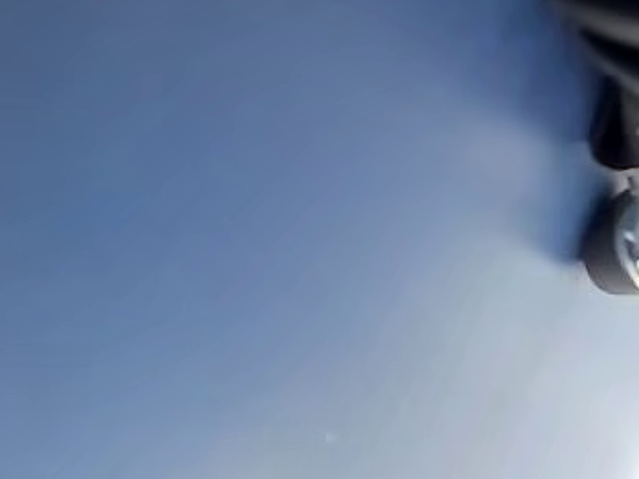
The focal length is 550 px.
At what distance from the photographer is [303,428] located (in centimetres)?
17.3

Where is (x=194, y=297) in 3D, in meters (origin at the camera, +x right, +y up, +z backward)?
(-0.029, -0.013, -0.134)

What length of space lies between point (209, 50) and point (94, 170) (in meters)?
0.034

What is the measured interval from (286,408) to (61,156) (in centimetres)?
9.4

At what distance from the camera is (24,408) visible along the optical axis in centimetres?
11.9

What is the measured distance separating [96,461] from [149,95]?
8.5 cm

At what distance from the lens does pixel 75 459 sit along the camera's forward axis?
0.132 meters

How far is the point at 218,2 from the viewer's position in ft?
0.369

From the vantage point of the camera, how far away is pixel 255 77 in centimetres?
12.3

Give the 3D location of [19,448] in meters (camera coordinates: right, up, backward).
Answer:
(-0.061, -0.042, -0.122)

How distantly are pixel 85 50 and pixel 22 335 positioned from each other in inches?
2.24

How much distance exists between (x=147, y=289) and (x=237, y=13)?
6.4 centimetres

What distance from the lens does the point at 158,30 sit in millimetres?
108

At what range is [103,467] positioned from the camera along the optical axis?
0.138 m

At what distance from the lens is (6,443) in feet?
0.392

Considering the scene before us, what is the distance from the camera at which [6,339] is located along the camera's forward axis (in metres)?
0.112

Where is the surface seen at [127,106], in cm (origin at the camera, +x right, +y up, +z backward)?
(-3.8, 2.7, -11.0)
